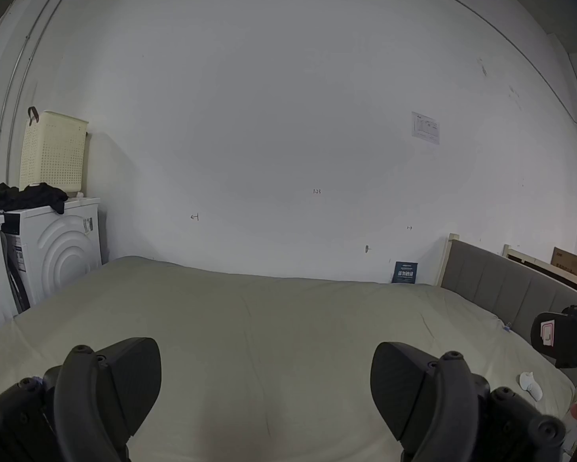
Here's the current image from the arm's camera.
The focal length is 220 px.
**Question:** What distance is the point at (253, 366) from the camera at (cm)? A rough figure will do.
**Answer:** From the viewpoint of this photo, the point at (253, 366) is 50 cm away.

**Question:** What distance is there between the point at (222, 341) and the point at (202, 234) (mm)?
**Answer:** The 3D distance between the point at (222, 341) and the point at (202, 234) comes to 718 mm.

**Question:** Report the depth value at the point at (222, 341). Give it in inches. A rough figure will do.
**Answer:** The estimated depth of the point at (222, 341) from the camera is 23 in.

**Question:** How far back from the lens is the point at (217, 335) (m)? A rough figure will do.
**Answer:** The z-distance from the camera to the point at (217, 335) is 0.60 m.

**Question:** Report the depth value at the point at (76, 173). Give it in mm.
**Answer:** The camera sees the point at (76, 173) at a depth of 909 mm.

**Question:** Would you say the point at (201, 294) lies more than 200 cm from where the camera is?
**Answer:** Nope.

